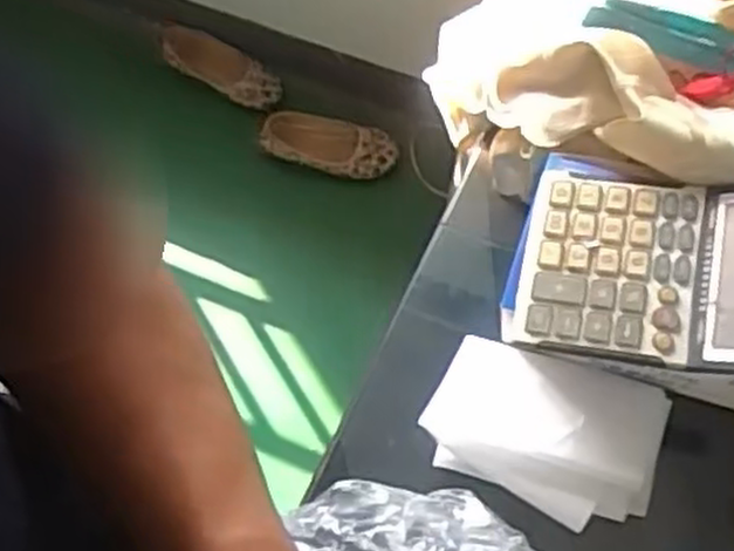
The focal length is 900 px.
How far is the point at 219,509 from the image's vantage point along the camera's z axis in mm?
395

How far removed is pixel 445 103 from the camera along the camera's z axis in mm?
803

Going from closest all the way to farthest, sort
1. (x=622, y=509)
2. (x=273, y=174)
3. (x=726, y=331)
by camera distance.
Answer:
(x=726, y=331) → (x=622, y=509) → (x=273, y=174)

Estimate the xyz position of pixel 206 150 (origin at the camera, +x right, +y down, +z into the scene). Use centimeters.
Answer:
(-31.2, -24.7, 182.7)

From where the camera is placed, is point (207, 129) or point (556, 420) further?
point (207, 129)

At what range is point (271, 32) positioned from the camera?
1.74 m

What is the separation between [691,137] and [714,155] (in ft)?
0.07

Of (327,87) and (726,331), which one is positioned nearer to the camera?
(726,331)

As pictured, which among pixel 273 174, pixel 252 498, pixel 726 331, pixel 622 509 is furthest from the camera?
pixel 273 174

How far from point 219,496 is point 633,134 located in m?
0.38

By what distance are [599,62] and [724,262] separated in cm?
16.4

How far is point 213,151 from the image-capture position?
5.986 feet

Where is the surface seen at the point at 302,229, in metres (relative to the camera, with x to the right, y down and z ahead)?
(-0.120, -0.089, 1.748)

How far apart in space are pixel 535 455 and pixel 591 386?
0.07 meters

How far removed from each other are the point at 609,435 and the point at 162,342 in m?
0.34

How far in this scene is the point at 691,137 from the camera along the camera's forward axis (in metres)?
0.59

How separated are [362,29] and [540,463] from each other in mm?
1141

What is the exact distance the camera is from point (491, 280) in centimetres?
72.6

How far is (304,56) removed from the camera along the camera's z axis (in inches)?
69.17

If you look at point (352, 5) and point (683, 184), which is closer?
point (683, 184)

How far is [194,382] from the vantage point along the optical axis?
1.384ft

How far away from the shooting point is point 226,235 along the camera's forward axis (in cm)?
175.2

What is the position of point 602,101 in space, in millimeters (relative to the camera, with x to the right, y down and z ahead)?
(170, -126, 639)
